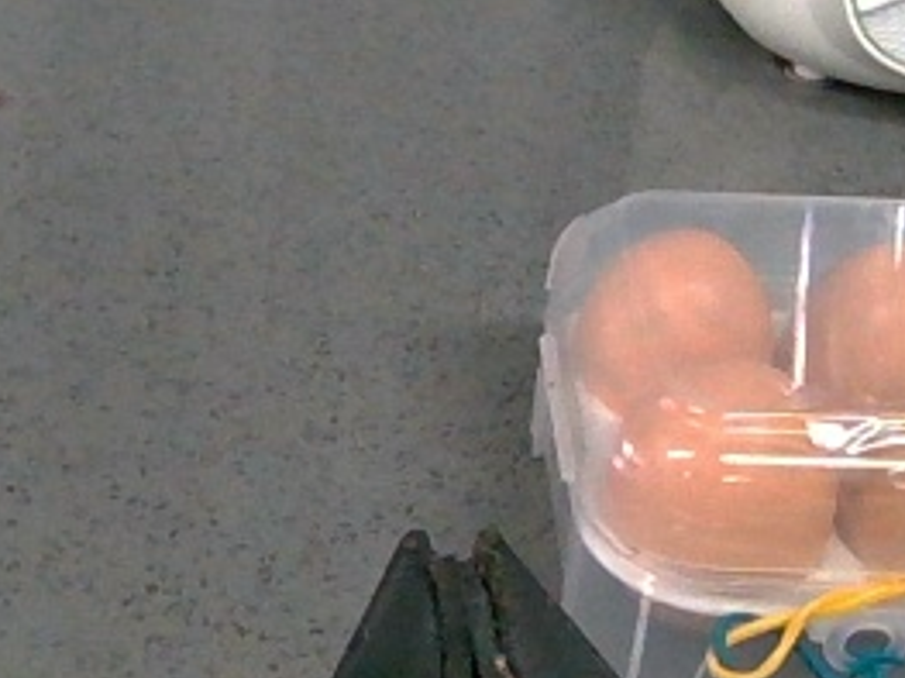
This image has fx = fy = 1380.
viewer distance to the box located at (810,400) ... 0.241 m
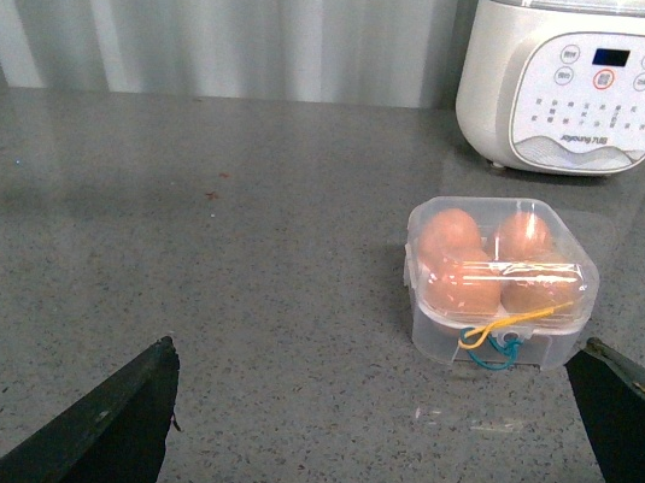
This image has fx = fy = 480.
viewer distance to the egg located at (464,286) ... 0.254 m
